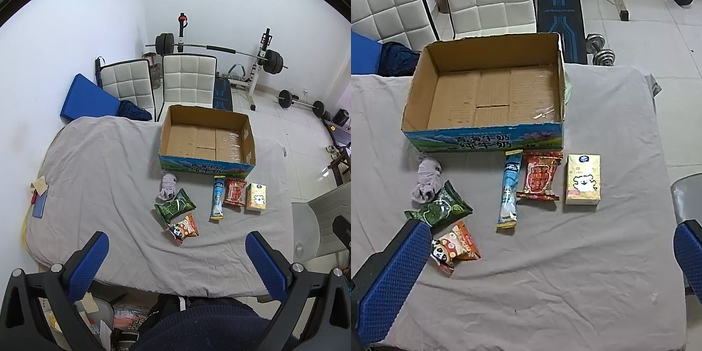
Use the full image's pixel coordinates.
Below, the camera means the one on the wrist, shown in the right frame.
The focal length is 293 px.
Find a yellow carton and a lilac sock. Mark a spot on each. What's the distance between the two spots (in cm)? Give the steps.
Yellow carton: pixel (583, 180), depth: about 57.9 cm
Lilac sock: pixel (425, 180), depth: about 57.8 cm
Difference across the image: about 33.1 cm
Depth difference = 57.9 - 57.8 = 0.1 cm
Straight-line distance = sqrt(difference across the image^2 + depth difference^2) = sqrt(33.1^2 + 0.1^2) = 33.1 cm
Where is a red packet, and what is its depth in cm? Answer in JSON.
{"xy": [540, 177], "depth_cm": 59.6}
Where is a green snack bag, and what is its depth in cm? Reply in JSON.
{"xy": [438, 209], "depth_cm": 55.1}
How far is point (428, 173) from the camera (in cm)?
58.8
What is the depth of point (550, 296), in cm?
48.8
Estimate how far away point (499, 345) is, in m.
0.433
